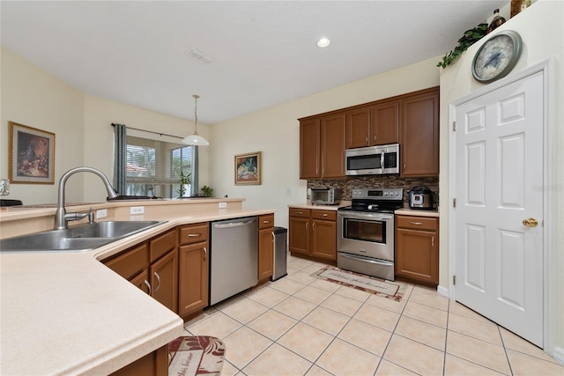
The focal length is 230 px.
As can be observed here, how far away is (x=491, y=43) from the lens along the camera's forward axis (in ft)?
6.47

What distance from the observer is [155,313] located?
0.53m

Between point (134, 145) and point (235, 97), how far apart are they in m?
2.39

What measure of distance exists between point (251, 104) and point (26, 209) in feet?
12.3

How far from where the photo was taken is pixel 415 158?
281 centimetres

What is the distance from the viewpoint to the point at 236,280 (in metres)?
2.34

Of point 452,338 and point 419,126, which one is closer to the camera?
point 452,338

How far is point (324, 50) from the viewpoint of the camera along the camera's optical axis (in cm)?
278

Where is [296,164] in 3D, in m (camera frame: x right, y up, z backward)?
(0.27, 0.44, -4.26)

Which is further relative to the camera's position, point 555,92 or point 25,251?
point 555,92

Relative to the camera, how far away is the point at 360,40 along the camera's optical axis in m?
2.57

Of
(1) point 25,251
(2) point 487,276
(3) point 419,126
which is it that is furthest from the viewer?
(3) point 419,126

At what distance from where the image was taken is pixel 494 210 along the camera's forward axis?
6.44 feet

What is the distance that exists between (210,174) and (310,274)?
4.05 m

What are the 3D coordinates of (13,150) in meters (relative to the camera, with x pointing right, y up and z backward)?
(-3.32, 0.47, -2.83)

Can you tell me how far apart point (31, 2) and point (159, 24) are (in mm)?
1039

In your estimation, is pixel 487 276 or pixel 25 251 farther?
pixel 487 276

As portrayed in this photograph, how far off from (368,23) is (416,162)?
163cm

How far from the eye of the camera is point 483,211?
6.75ft

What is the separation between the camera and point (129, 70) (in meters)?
3.23

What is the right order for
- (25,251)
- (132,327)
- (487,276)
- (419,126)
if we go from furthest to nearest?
(419,126) > (487,276) > (25,251) > (132,327)

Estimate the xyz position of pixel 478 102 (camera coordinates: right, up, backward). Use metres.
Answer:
(1.80, 0.78, -2.09)

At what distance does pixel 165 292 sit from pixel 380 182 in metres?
2.96
